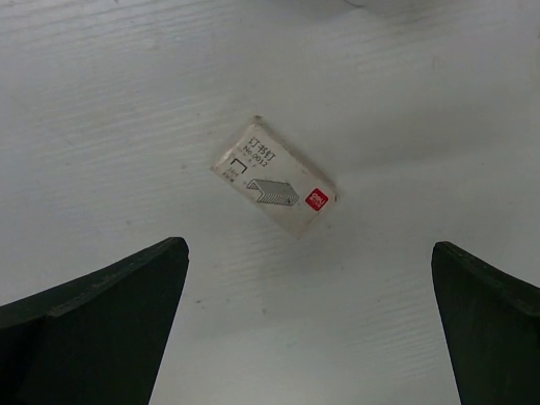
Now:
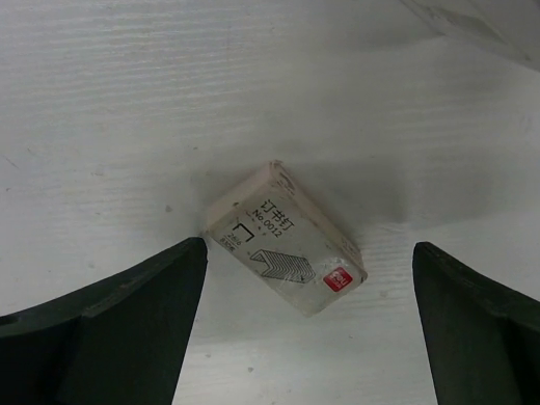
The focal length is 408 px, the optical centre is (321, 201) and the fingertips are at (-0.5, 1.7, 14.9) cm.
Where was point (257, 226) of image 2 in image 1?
[248, 159]
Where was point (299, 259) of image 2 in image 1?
[284, 184]
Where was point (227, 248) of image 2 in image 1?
[228, 181]
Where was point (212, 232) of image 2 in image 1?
[216, 168]
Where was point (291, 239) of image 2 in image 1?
[275, 168]
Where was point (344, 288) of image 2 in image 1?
[323, 207]
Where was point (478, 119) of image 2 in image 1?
[400, 67]
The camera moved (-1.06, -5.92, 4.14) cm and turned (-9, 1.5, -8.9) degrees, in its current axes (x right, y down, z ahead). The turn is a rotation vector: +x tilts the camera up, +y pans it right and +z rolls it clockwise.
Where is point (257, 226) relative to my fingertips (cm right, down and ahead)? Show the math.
In image 1: (248, 159)
Lens distortion: small
Without the rotation = (248, 159) rotated by (9, -1.5, 8.9) degrees = (247, 80)
Disparity in y = 80 − 226 = -146 px
Pixels from centre = 80 − 201 = -121 px
Depth = (focal length × move down − pixels from centre × move ahead) ÷ disparity = (408 × (-5.92) − (-121) × 4.14) ÷ (-146) = (-2415.36 − (-500.94)) ÷ (-146) = -1914.42 ÷ (-146) = 13.1 cm
Right of the camera = (x − centre x) × depth ÷ focal length = (257 − 321) × 13.1 ÷ 408 = -2.1 cm
Down from the camera = (y − centre y) × depth ÷ focal length = (226 − 201) × 13.1 ÷ 408 = 0.8 cm
Offset = (right, down, depth) − fingertips = (-2.1, 0.8, 13.1) − (-0.5, 1.7, 14.9) = (-1.6, -0.9, -1.8) cm
Between the fingers? no
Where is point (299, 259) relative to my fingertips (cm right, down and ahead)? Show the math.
In image 1: (284, 184)
Lens distortion: small
Without the rotation = (284, 184) rotated by (9, -1.5, 8.9) degrees = (281, 112)
Disparity in y = 112 − 259 = -147 px
Pixels from centre = 112 − 201 = -89 px
Depth = (focal length × move down − pixels from centre × move ahead) ÷ disparity = (408 × (-5.92) − (-89) × 4.14) ÷ (-147) = (-2415.36 − (-368.46)) ÷ (-147) = -2046.9 ÷ (-147) = 13.9 cm
Right of the camera = (x − centre x) × depth ÷ focal length = (299 − 321) × 13.9 ÷ 408 = -0.7 cm
Down from the camera = (y − centre y) × depth ÷ focal length = (259 − 201) × 13.9 ÷ 408 = 2.0 cm
Offset = (right, down, depth) − fingertips = (-0.7, 2.0, 13.9) − (-0.5, 1.7, 14.9) = (-0.2, 0.3, -1.0) cm
Between the fingers? yes
